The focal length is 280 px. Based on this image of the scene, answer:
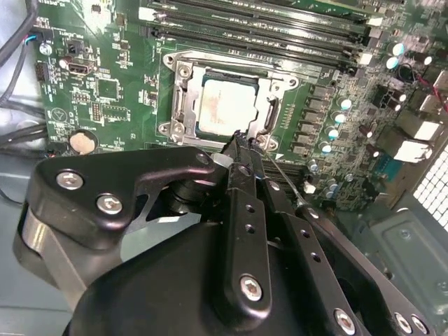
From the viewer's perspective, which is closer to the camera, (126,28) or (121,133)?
(126,28)

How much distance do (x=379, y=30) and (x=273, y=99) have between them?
0.084 metres

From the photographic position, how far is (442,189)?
0.202 metres

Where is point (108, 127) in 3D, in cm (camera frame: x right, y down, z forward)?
(-9.4, -3.2, 23.0)

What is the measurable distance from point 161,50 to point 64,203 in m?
0.163

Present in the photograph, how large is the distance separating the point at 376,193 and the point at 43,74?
0.943ft

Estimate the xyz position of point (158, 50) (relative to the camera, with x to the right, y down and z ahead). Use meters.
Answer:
(-0.046, -0.083, 0.198)

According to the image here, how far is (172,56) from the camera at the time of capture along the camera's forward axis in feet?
0.653

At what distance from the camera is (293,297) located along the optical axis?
0.242 ft

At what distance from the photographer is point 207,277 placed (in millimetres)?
68

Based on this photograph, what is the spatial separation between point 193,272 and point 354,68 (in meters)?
0.184

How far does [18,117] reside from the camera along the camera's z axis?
0.241 metres

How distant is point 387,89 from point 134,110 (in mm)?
197

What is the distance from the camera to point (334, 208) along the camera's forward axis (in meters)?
0.282

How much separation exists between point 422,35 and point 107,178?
0.763 ft

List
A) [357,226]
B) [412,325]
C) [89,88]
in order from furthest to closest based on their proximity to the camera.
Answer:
[357,226] → [89,88] → [412,325]

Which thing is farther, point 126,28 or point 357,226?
point 357,226

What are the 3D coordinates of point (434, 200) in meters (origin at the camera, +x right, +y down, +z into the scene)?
(0.160, 0.025, 0.207)

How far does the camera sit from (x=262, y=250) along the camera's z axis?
0.075 metres

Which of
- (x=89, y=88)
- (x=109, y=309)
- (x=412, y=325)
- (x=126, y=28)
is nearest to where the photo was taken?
(x=109, y=309)

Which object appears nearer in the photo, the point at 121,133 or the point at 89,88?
the point at 89,88

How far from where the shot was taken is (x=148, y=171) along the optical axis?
0.088 meters

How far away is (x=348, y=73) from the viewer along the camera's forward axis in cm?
19.7
